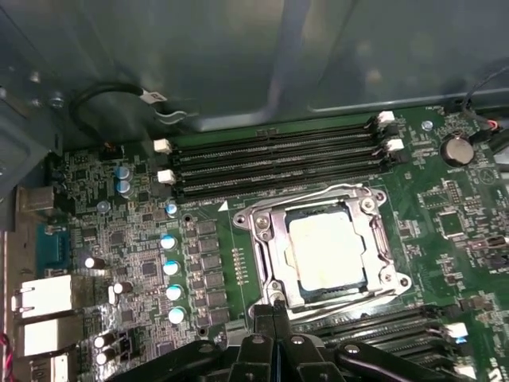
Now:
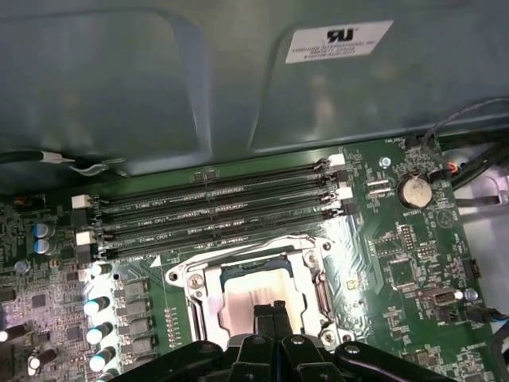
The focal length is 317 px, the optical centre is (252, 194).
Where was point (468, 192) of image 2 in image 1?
[503, 158]
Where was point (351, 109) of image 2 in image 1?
[405, 60]
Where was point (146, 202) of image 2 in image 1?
[214, 153]
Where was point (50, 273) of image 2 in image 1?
[127, 214]
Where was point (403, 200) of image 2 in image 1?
[447, 157]
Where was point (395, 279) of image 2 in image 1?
[445, 229]
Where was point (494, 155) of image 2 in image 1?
out of view
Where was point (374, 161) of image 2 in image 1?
[417, 124]
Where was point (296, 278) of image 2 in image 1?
[354, 222]
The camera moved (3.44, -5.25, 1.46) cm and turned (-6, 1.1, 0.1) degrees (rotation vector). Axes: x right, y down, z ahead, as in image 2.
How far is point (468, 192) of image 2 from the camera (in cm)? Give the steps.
Same point in image 1: (503, 158)
Lens distortion: small
Corrected for the turn = (503, 158) rotated by (6, -1.1, -0.1) degrees = (497, 124)
Shift in y = 124 - 192 = -68 px
Pixels from centre = 124 - 194 = -70 px
Depth = (focal length * move down - pixels from centre * move ahead) / shift = (317 * (-5.25) - (-70) * 1.46) / (-68) = (-1664.25 - (-102.2)) / (-68) = -1562.05 / (-68) = 23.0 cm
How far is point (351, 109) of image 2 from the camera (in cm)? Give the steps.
Same point in image 1: (405, 60)
Lens distortion: small
Corrected for the turn = (405, 60) rotated by (6, -1.1, -0.1) degrees = (405, 20)
Shift in y = 20 - 109 = -89 px
Pixels from centre = 20 - 194 = -174 px
Depth = (focal length * move down - pixels from centre * move ahead) / shift = (317 * (-5.25) - (-174) * 1.46) / (-89) = (-1664.25 - (-254.04)) / (-89) = -1410.21 / (-89) = 15.8 cm
